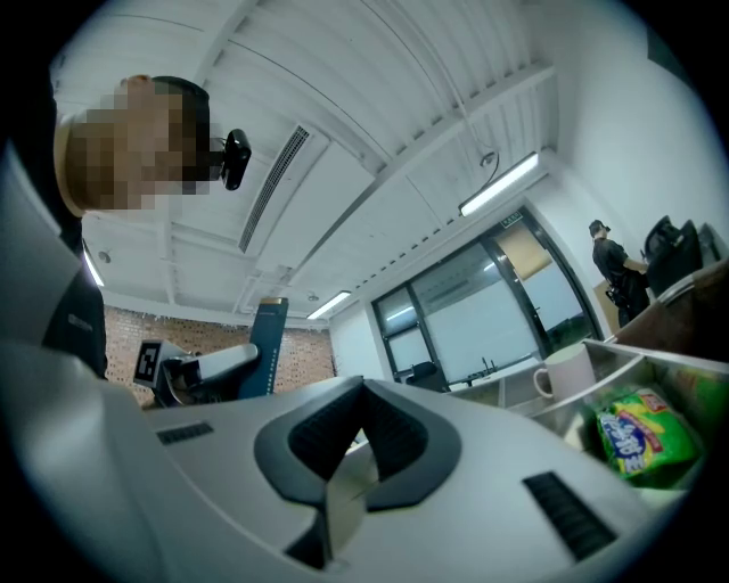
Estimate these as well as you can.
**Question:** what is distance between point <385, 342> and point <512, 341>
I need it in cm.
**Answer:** roughly 232.6cm

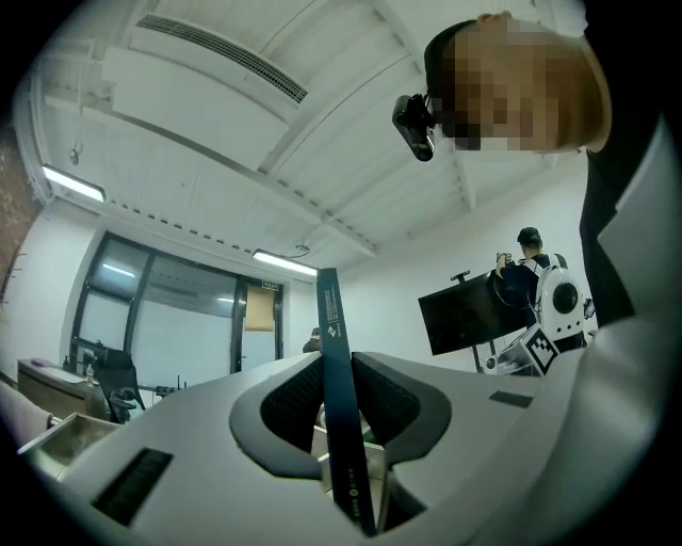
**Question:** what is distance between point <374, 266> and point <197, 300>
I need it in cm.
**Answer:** roughly 341.0cm

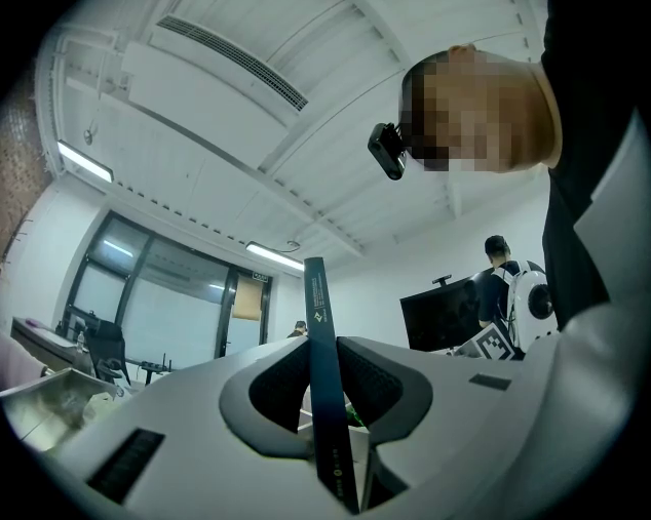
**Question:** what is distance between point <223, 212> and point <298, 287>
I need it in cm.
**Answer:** roughly 243.3cm

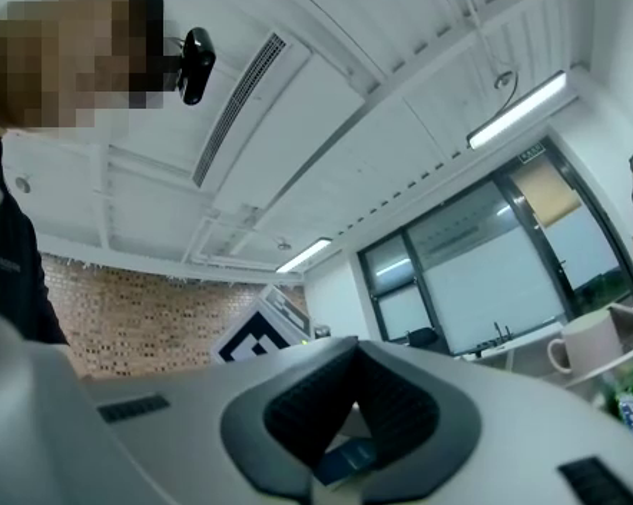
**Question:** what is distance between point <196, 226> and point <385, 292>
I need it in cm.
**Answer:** roughly 298.3cm

